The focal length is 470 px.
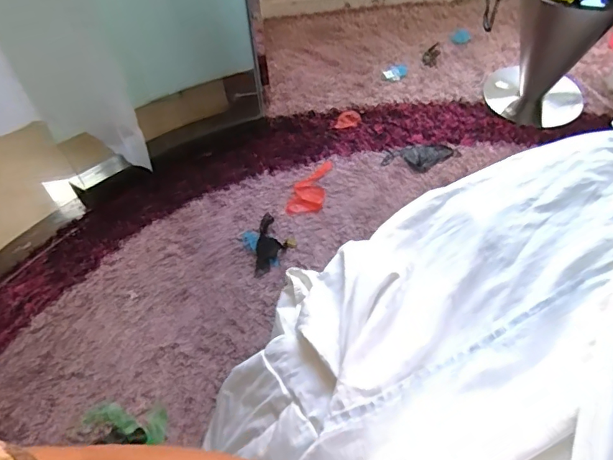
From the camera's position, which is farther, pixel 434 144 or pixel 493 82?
pixel 493 82

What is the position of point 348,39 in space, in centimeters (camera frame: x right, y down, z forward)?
(20.1, -91.5, 227.1)

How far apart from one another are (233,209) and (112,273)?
0.449 meters

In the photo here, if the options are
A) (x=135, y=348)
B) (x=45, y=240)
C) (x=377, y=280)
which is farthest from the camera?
(x=45, y=240)

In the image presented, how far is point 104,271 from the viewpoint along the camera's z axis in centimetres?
155.1

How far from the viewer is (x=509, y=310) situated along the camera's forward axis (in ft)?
2.647

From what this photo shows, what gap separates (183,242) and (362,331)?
1.025 metres

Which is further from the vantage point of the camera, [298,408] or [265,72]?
[265,72]

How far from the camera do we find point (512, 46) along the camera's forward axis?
214.6 centimetres

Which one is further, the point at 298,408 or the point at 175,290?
the point at 175,290

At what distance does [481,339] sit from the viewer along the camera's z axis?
0.773 meters

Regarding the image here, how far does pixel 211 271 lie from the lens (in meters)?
1.531

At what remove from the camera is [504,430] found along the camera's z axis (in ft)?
2.205

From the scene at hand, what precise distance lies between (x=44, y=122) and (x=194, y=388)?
2.828ft

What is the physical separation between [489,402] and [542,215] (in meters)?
0.415

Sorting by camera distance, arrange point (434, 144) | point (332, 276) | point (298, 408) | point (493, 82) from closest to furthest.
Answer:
point (298, 408), point (332, 276), point (434, 144), point (493, 82)

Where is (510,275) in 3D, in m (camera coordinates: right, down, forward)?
(0.366, 0.082, 0.850)

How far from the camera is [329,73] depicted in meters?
2.134

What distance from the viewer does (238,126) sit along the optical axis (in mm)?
1838

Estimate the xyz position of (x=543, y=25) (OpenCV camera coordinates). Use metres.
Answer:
(0.837, -0.722, 1.674)

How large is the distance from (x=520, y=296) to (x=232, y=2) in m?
1.335

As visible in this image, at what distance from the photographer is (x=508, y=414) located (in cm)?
68.8

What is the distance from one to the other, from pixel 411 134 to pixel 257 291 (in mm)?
897
